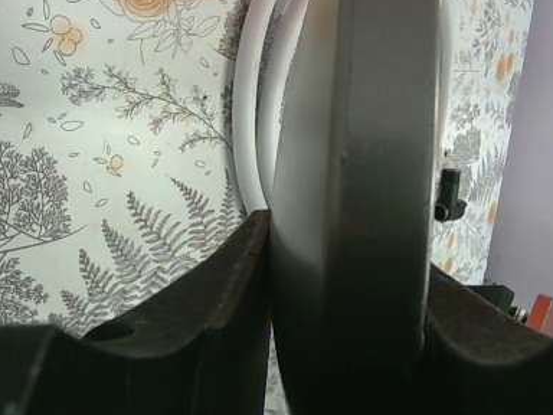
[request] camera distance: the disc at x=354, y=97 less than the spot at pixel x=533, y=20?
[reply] yes
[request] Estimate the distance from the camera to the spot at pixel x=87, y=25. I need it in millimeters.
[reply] about 259 mm
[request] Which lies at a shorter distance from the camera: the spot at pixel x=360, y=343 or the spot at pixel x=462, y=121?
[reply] the spot at pixel x=360, y=343
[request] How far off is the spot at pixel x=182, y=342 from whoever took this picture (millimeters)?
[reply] about 68 mm
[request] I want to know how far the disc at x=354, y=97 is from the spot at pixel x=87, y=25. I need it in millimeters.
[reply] about 223 mm
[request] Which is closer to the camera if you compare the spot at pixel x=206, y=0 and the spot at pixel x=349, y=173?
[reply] the spot at pixel x=349, y=173
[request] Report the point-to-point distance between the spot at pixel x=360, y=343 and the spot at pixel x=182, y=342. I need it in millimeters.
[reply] about 24 mm
